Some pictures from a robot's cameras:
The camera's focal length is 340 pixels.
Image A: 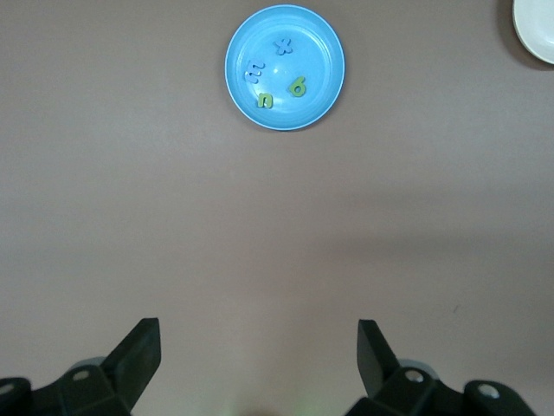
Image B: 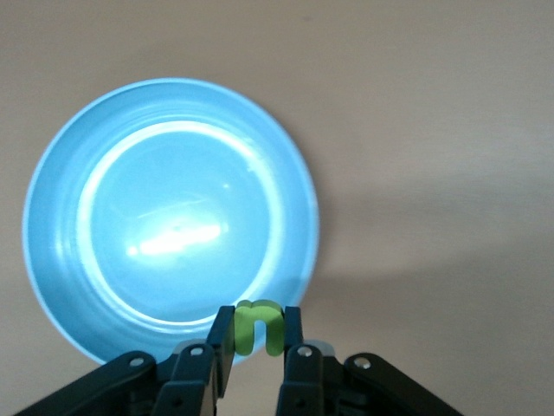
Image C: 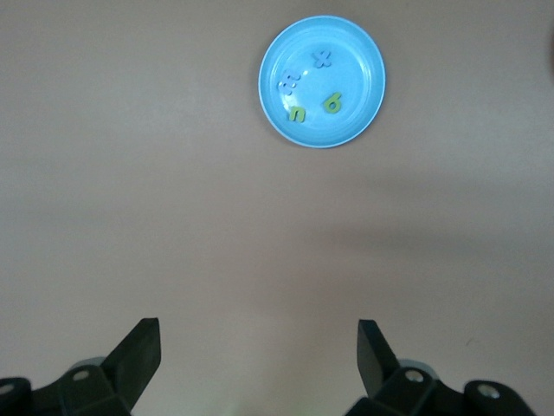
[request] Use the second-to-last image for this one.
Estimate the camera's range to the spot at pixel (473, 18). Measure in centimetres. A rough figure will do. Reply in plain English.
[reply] The camera depth at the spot at pixel (473, 18) is 24 cm.
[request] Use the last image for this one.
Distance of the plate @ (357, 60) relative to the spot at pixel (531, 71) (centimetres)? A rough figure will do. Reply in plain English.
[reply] Taking depth into account, the spot at pixel (531, 71) and the plate @ (357, 60) are 28 cm apart.
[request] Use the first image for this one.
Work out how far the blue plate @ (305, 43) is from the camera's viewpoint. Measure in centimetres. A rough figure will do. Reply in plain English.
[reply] Seen from the camera, the blue plate @ (305, 43) lies at a depth of 57 cm.
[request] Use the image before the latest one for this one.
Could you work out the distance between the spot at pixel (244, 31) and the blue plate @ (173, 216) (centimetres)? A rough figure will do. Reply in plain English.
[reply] The vector from the spot at pixel (244, 31) to the blue plate @ (173, 216) has a length of 15 cm.
